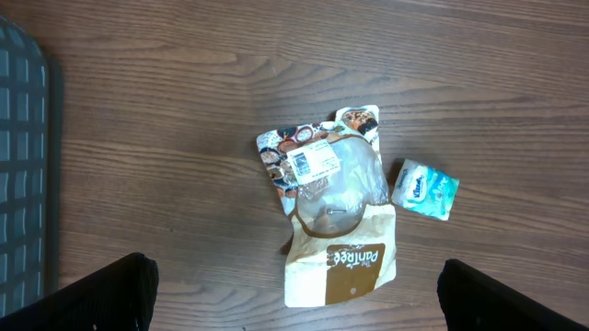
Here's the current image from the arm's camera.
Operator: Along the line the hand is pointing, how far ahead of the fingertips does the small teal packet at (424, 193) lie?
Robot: 21.4 cm
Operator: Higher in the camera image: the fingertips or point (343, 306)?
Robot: the fingertips
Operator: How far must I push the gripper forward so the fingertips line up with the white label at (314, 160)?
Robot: 21.6 cm
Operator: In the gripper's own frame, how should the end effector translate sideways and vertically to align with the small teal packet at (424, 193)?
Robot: right: 14.3 cm and down: 10.1 cm
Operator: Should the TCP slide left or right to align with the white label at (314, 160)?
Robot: right
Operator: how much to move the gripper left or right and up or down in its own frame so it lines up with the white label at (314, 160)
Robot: right: 1.9 cm and down: 6.2 cm
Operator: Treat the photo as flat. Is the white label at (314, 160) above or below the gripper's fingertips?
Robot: above
